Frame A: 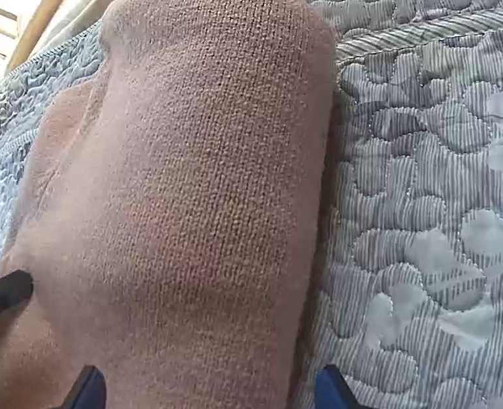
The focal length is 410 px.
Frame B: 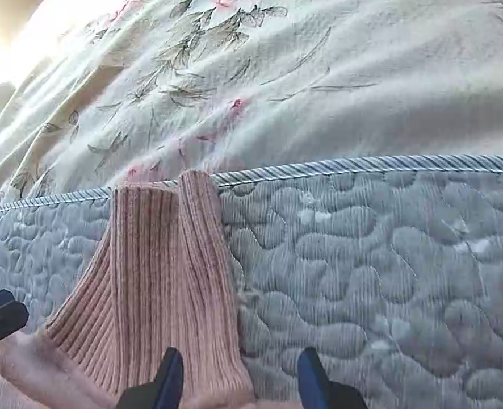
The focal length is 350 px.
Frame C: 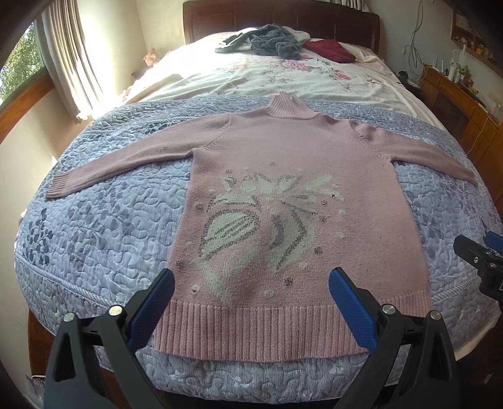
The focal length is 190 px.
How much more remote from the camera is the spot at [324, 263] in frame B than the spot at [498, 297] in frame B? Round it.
About 2 in.
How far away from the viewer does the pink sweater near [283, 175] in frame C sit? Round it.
About 14 in.
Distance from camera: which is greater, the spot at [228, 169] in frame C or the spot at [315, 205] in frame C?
The spot at [228, 169] in frame C.
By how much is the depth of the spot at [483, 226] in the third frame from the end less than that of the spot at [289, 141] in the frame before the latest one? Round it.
3 in.
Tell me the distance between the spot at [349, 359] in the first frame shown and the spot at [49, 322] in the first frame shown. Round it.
About 6 in.
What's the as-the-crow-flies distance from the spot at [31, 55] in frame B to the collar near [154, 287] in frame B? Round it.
About 26 in.
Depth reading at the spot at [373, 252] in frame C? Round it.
About 10 in.
